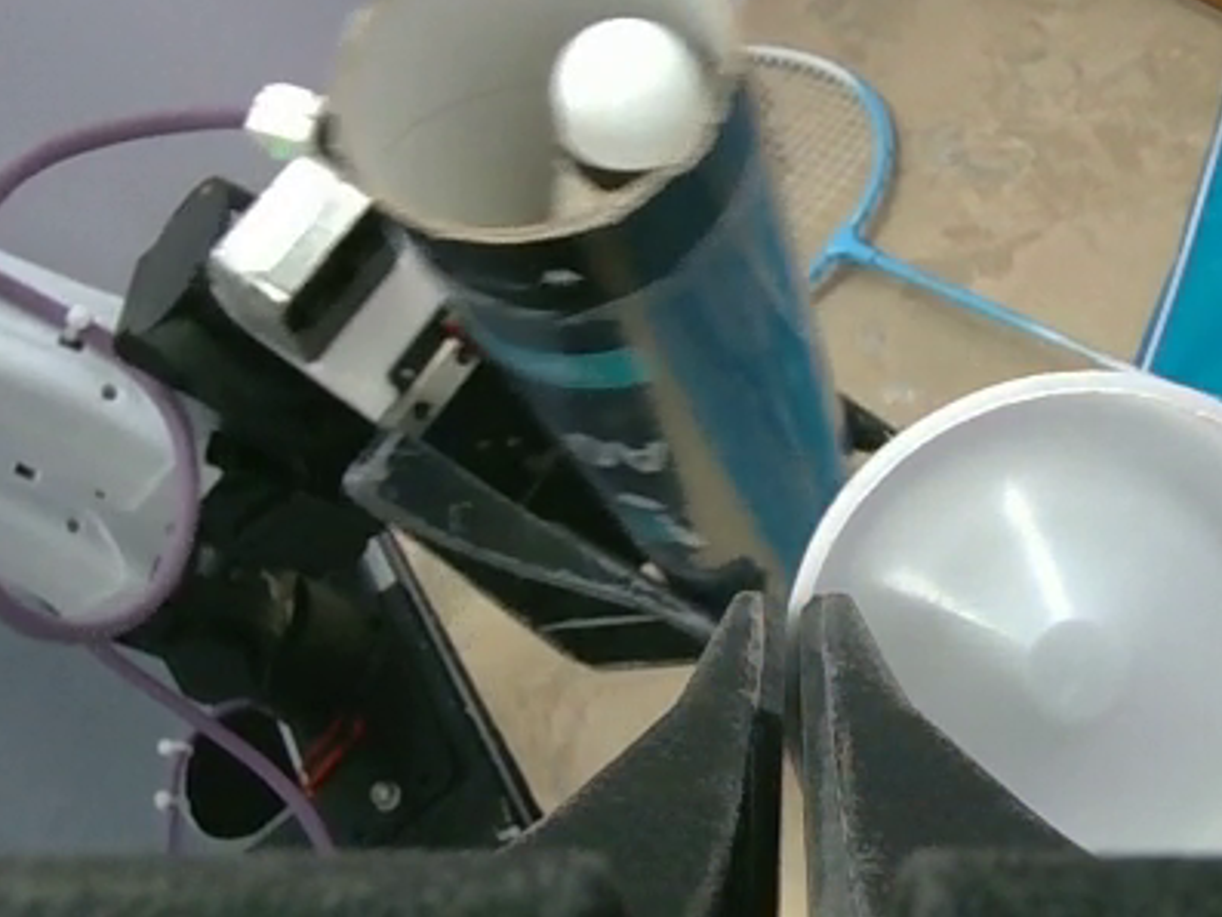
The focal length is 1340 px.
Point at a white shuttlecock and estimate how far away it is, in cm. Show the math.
Location: (626, 78)
Edges: (552, 96), (712, 96)
Size in the image = 712 - 552 = 160 px
Actual size: about 2.7 cm
Distance = focal length * actual size / size in the image = 1340 * 2.7 / 160 = 22.6 cm
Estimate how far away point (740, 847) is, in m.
0.08
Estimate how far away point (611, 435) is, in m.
0.27
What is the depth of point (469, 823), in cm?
60.9
